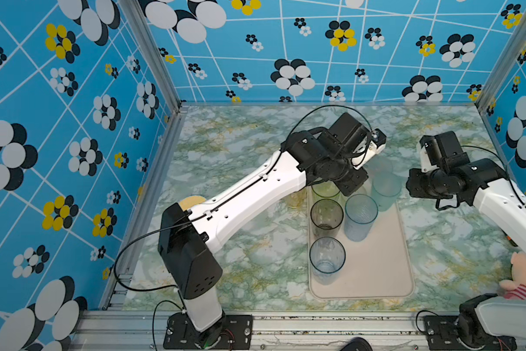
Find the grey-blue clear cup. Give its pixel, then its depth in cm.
(326, 259), 84.2 cm
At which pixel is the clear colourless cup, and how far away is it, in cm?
(379, 164), 97.7 cm
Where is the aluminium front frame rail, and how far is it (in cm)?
(301, 345), 73.9 cm
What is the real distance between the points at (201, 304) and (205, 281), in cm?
13.5
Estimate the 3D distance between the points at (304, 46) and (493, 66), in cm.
67.3
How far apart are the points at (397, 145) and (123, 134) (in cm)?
87.2
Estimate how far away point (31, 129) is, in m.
0.624
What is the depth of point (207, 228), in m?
0.442
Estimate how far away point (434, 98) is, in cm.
124.7
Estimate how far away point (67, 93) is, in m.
0.726
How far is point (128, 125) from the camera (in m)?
0.971
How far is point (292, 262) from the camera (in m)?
0.861
